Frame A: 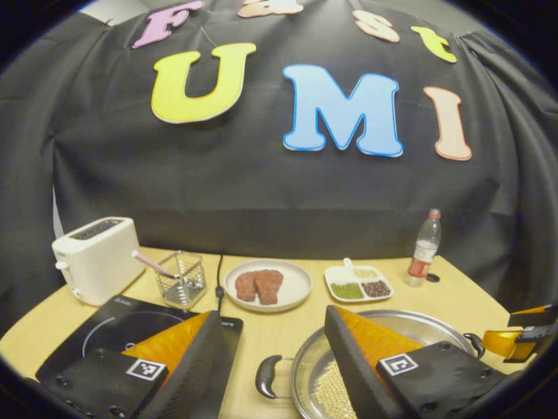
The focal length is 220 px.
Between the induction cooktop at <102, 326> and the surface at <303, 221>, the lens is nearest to the induction cooktop at <102, 326>.
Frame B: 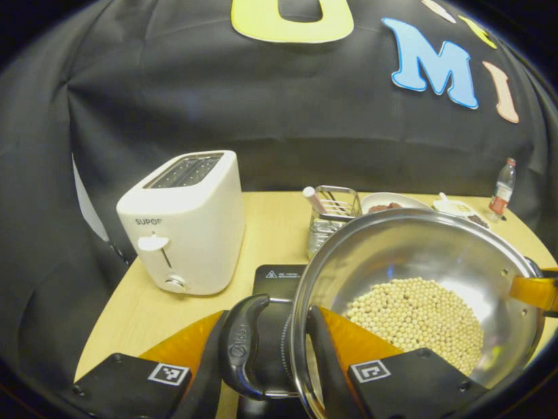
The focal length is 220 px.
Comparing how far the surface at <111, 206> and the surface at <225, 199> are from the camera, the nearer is the surface at <225, 199>.
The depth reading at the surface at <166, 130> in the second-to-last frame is 55.2 cm.
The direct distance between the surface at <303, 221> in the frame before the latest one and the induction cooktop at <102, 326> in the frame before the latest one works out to 58.5 cm.
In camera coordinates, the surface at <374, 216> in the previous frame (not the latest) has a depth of 63.1 cm.
